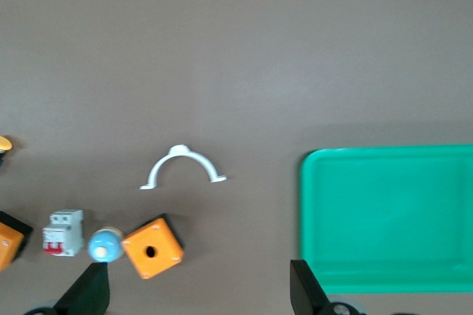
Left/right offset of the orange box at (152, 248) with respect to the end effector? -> left: 10.1 cm
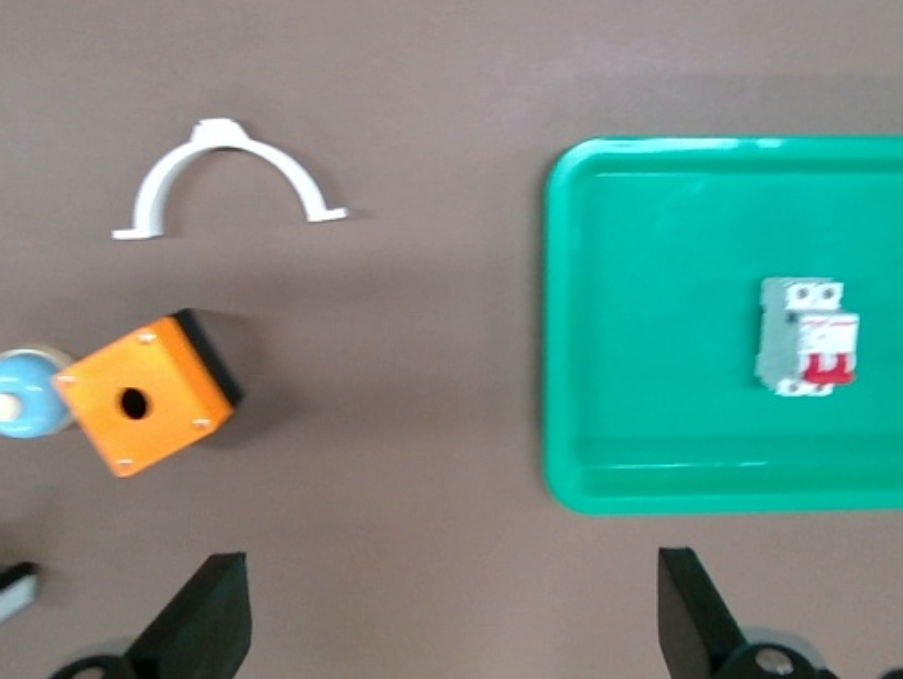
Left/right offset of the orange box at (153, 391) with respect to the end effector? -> left: 20.2 cm
